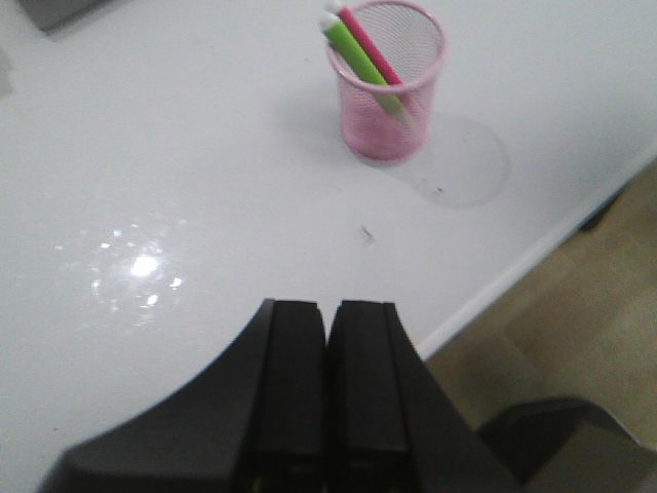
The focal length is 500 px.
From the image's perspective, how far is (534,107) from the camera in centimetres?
46.2

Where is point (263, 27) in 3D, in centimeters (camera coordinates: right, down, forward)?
(-6.9, -20.4, 52.6)

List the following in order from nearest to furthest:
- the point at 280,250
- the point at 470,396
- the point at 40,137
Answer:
the point at 280,250, the point at 40,137, the point at 470,396

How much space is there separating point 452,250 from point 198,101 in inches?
10.98

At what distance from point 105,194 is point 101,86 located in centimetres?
12.7

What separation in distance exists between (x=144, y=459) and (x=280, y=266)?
13.87 inches

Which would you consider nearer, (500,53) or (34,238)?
(34,238)

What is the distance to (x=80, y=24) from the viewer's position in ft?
1.788

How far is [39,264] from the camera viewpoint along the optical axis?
0.427 m

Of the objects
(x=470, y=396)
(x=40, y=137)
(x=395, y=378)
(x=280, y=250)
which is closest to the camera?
(x=395, y=378)

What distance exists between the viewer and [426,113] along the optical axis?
1.343 ft

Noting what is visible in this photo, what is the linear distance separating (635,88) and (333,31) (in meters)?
0.295

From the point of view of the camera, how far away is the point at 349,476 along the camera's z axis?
7.2 centimetres

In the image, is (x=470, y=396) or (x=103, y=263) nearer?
(x=103, y=263)

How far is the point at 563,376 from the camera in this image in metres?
1.122

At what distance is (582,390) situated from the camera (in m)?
1.107

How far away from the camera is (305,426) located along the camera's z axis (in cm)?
7.6

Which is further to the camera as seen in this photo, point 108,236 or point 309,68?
point 309,68

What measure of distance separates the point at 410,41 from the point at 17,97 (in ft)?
1.284

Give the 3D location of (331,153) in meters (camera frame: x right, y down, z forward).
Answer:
(0.001, -0.063, 0.455)

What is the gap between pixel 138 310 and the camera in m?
0.404

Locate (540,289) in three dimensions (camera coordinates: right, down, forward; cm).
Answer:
(50.4, 15.6, 120.9)

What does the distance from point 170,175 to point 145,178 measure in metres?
0.023
